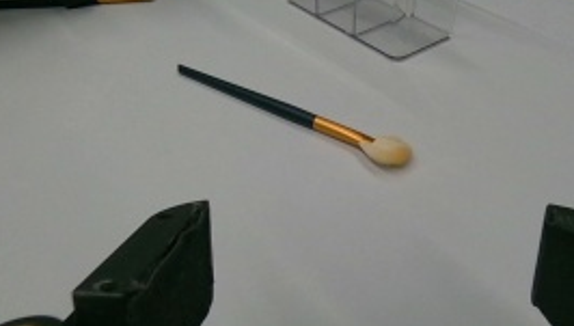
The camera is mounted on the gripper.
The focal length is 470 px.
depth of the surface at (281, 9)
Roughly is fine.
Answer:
roughly 379 mm
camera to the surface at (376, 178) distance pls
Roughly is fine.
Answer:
roughly 232 mm
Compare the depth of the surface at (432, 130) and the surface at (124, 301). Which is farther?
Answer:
the surface at (432, 130)
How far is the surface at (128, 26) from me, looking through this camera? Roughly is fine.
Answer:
roughly 370 mm
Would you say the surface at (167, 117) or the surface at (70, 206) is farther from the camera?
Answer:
the surface at (167, 117)
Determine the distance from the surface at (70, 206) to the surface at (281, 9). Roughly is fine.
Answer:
roughly 226 mm
